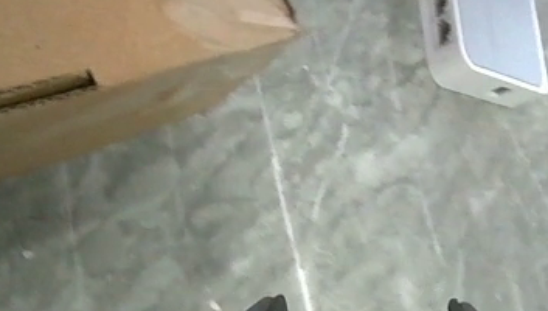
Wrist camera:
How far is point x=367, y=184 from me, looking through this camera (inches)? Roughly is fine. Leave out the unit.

11

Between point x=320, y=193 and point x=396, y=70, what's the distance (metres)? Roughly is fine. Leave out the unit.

0.08

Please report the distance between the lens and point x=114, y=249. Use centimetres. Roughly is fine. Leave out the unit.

21

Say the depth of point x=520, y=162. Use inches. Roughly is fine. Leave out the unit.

14

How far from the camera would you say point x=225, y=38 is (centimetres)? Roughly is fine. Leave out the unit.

18

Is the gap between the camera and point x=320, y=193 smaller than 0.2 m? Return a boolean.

False

